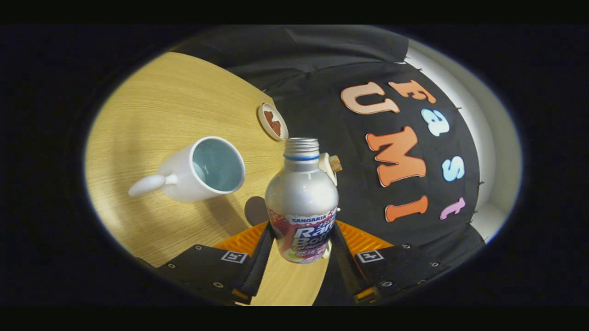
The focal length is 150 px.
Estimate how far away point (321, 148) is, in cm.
80.3
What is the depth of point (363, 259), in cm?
6.6
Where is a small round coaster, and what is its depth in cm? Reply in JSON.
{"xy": [273, 121], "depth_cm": 63.1}
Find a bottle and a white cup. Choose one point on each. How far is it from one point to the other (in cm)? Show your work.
Bottle: at (301, 202), depth ≈ 10.4 cm
White cup: at (202, 169), depth ≈ 19.7 cm
Offset in the image plane ≈ 15.5 cm
Depth offset = 19.7 - 10.4 = 9.3 cm
Straight-line distance = √(offset in the image plane² + depth offset²) = √(15.5² + 9.3²) = 18.1 cm
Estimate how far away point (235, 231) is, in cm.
24.2
